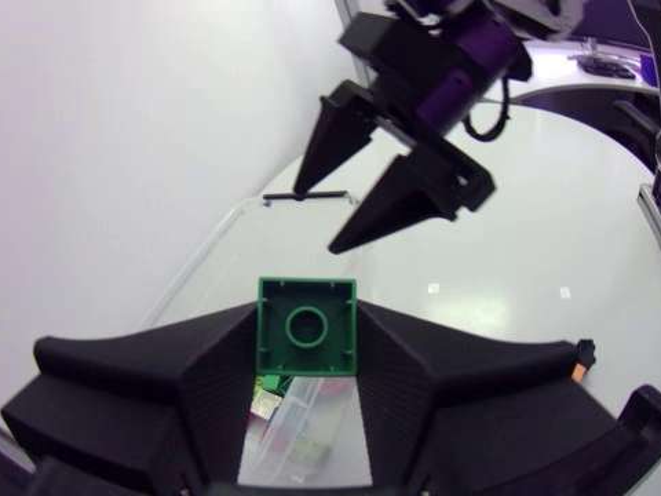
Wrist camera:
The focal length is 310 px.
**what is distance of the green duplo brick at (307, 327) to the camera
(Unit: cm) No need to be exact.**
roughly 10 cm

**Estimate how far from the lens pixel (496, 108) is. (Unit: cm) No need to be exact.**
roughly 80 cm

**Give me the range from the camera to pixel (265, 447). (Unit: cm) No need to be exact.**
roughly 16 cm

**How far off is the green duplo brick at (307, 327) from pixel (566, 302)? (Unit: cm) No need to be exact.**
roughly 40 cm

**how far apart pixel (496, 108) and pixel (55, 277)
(Unit: cm) No need to be exact.**
roughly 115 cm

**Range to pixel (344, 215)? (Unit: cm) No need to be exact.**
roughly 34 cm

**Who's closer to the camera, pixel (460, 245) or pixel (566, 302)?**
pixel (566, 302)

**Estimate the distance between the camera and pixel (55, 277). (Unit: cm) No need to be exact.**
roughly 35 cm

